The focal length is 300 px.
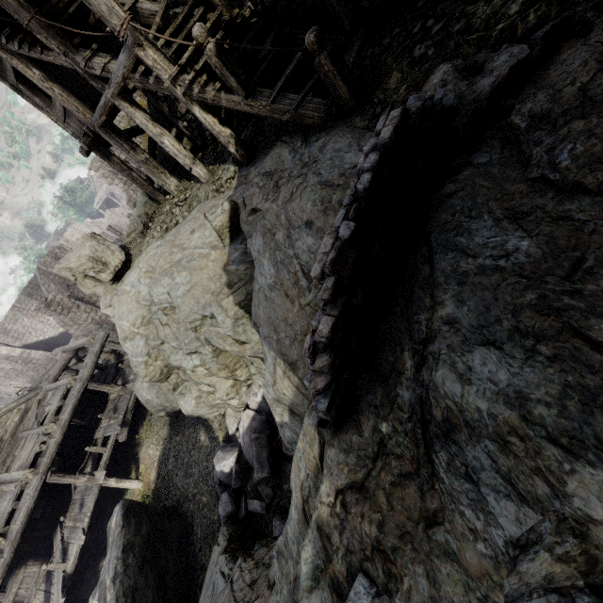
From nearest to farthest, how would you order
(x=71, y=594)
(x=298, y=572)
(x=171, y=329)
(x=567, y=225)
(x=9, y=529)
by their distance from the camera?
(x=567, y=225), (x=298, y=572), (x=171, y=329), (x=9, y=529), (x=71, y=594)

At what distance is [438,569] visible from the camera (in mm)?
1762

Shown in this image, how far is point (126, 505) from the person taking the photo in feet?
34.4

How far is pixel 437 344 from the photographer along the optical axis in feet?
7.77

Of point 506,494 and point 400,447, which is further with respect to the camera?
point 400,447

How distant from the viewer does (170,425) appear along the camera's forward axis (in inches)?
603

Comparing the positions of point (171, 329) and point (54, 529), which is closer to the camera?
point (171, 329)

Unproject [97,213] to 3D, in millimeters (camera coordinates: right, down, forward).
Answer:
(-42814, -18490, 63281)

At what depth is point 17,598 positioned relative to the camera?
484 inches

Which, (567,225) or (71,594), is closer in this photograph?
(567,225)

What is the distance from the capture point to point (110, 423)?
617 inches

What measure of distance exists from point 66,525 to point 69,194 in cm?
6662

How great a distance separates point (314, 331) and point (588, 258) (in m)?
1.91

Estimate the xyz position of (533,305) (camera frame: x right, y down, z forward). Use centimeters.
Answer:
(156, 3, 203)

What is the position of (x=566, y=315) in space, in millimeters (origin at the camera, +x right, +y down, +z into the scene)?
(1652, 85, 1878)

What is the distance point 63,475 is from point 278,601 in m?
15.1

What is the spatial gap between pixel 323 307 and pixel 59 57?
9.48 meters

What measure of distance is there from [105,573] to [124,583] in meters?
1.04

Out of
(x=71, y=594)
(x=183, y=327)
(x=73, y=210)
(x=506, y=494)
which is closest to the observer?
(x=506, y=494)

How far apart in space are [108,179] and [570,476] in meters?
33.5

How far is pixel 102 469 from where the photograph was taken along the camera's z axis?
46.1 feet

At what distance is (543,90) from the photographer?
2.72m

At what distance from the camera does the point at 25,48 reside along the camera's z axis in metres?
7.20
